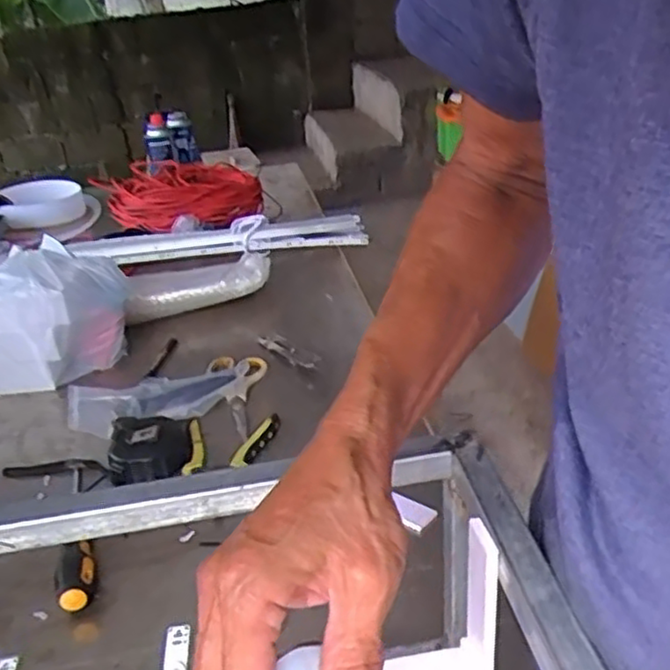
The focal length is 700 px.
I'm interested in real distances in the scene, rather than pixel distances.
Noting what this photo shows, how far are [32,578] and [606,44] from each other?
591 millimetres

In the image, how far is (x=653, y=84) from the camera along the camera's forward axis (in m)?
0.199

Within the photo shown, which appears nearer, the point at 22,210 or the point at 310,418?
the point at 310,418

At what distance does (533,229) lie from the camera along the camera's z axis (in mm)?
424

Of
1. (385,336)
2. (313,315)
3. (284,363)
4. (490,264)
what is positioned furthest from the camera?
(313,315)

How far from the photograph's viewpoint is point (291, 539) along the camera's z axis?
0.889ft

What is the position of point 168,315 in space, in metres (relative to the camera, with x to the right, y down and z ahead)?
(-0.250, -0.030, 1.046)

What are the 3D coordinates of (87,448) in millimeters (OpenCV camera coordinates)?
(-280, 129, 788)

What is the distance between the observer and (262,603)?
0.260 m

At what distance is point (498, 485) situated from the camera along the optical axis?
1.267ft

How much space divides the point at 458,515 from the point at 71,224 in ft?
4.029

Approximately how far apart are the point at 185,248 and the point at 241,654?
105.2cm

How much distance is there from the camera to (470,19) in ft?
1.057

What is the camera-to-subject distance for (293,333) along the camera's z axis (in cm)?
100.2

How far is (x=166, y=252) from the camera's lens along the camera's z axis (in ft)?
4.042

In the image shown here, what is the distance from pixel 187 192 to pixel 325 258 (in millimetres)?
335

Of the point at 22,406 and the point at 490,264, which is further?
the point at 22,406

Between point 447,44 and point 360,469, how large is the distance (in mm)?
214

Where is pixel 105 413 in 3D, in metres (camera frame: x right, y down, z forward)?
(-0.262, 0.090, 0.793)

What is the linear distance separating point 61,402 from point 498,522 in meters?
0.674

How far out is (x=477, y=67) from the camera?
1.131ft

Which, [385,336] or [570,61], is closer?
[570,61]

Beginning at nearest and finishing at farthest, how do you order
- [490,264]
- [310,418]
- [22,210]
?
[490,264], [310,418], [22,210]
